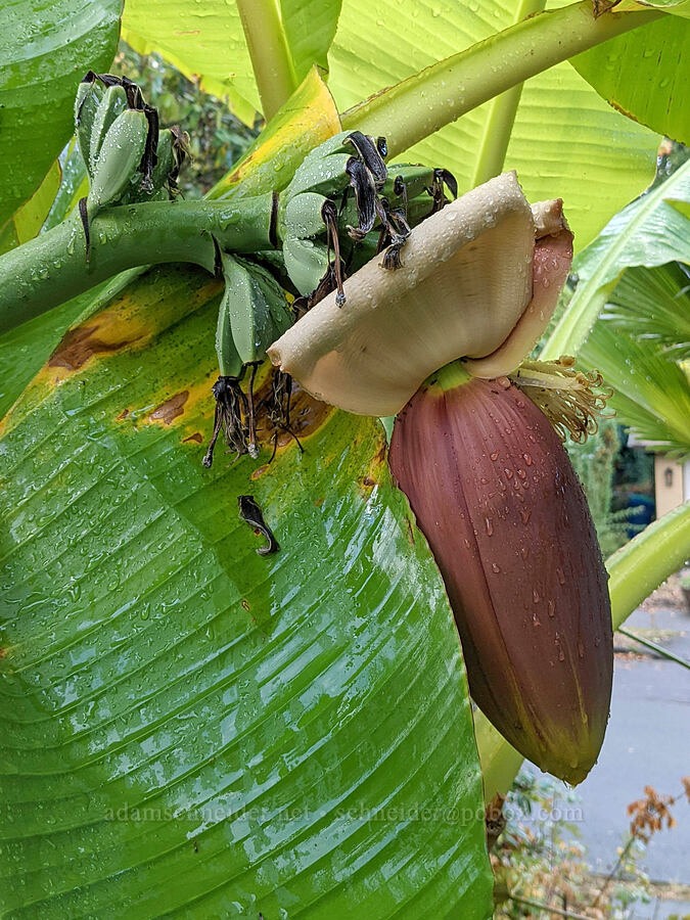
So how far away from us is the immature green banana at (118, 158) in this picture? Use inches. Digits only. 22.2
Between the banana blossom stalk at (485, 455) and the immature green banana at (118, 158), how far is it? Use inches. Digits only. 8.8
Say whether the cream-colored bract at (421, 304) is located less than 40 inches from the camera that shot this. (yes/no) Yes
